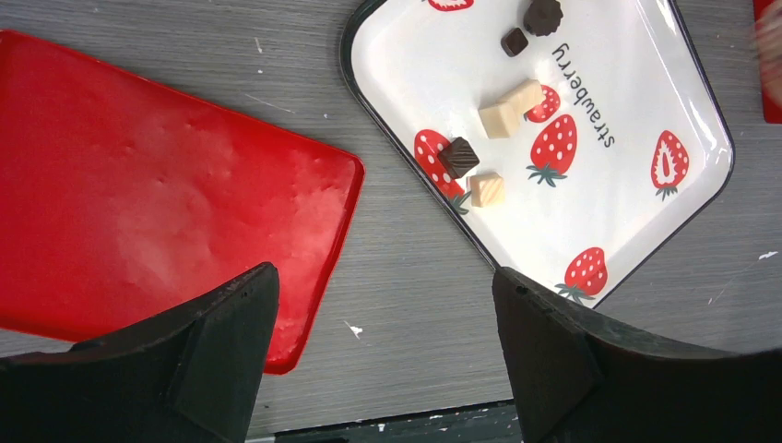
Query: How far does the chocolate at (458, 156) lie from the point of view of this shot?
Result: 32.6 cm
Query: Is the chocolate at (458, 156) more than 1 cm wide, edge to edge? (yes/no)
Result: yes
Query: Which is the closer of the two, the red sheet at (166, 185) or the strawberry tray at (646, 83)?
Result: the red sheet
Query: How far away from the viewer does the desk at (416, 276) sit?
Result: 36.4 cm
